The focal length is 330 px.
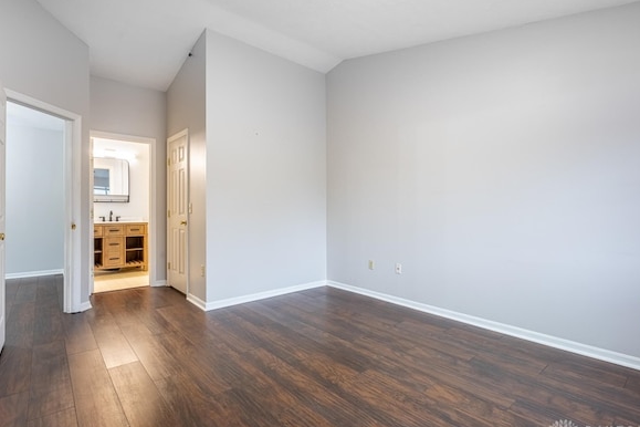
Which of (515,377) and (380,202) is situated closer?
(515,377)

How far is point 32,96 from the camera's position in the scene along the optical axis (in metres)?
2.93

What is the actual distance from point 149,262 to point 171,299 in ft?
3.09

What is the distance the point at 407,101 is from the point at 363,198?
1253 millimetres

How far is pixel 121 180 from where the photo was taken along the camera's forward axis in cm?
632

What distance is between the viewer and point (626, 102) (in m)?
2.44

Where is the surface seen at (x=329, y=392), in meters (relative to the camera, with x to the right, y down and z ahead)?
(0.06, 1.10, 2.06)

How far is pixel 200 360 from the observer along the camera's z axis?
97.0 inches

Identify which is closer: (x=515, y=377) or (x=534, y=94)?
(x=515, y=377)

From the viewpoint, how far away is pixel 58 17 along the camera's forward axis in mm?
3193

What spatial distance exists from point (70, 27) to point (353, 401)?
4306 millimetres

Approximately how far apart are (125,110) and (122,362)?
349 centimetres

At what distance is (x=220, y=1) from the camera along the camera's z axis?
3044 mm

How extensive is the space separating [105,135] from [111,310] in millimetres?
2282

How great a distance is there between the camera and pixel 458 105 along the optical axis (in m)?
3.30

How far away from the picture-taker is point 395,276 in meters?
3.91

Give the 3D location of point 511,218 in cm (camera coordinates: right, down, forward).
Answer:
(171, 4, 299)

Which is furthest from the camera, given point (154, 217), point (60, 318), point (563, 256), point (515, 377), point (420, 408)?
point (154, 217)

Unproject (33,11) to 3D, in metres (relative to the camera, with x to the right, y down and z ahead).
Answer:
(-2.56, -1.80, 2.93)

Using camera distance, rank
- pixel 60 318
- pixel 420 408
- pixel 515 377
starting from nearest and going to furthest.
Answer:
pixel 420 408 → pixel 515 377 → pixel 60 318

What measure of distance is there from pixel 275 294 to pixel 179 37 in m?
3.18

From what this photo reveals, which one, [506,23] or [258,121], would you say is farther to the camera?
[258,121]

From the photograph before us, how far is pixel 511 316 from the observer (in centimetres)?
300
